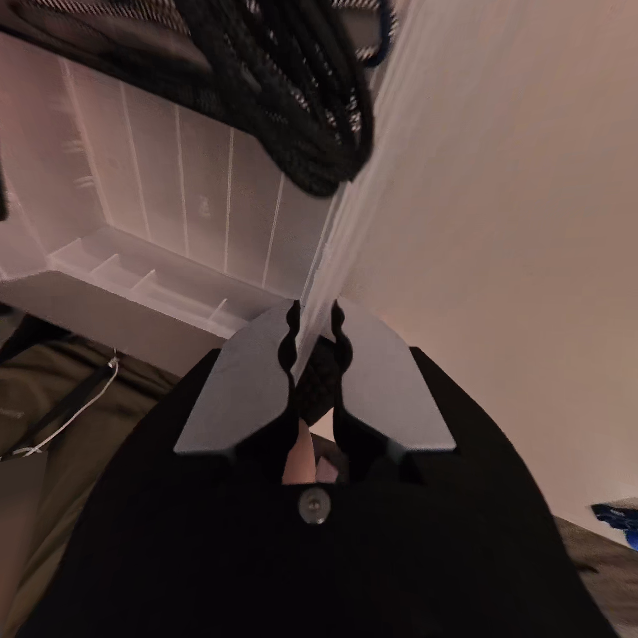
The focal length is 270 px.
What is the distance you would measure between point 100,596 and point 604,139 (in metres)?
0.214

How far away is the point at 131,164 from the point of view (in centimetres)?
18.7

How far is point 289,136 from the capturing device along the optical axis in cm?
8.1

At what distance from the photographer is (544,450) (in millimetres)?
276

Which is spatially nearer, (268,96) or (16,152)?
(268,96)

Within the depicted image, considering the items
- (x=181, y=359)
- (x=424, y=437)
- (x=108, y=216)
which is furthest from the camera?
(x=181, y=359)

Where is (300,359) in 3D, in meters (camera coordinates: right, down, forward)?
(-0.010, 0.023, 0.151)

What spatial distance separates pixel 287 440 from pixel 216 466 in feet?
0.065

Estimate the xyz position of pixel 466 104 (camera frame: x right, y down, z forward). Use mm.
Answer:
(67, -98, 122)

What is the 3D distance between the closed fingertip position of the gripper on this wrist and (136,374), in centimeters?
40.2

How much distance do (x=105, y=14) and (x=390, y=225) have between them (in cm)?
15.6

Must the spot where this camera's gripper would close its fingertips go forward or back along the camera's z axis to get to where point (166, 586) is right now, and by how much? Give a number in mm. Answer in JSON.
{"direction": "back", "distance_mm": 104}

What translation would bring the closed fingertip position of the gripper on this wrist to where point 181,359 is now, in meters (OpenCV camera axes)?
(-0.177, 0.059, 0.201)

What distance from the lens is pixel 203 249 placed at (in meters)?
0.220

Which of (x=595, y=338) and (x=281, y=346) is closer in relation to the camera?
(x=281, y=346)

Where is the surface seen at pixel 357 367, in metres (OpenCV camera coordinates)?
(0.013, 0.016, 0.088)

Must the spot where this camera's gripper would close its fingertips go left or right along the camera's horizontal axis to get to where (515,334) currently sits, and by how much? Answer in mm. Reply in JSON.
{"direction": "right", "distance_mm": 144}

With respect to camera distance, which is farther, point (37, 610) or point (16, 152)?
point (16, 152)

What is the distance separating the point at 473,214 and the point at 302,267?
0.379 ft

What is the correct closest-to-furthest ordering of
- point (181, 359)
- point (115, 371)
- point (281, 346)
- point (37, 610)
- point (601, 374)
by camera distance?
1. point (37, 610)
2. point (281, 346)
3. point (601, 374)
4. point (181, 359)
5. point (115, 371)

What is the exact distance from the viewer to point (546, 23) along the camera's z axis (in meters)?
0.101

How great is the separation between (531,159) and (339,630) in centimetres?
18.2

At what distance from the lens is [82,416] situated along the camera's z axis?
14.53 inches

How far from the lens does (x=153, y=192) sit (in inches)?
7.74

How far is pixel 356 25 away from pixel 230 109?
0.061 metres

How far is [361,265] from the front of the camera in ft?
0.626

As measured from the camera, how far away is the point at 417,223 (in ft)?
0.535
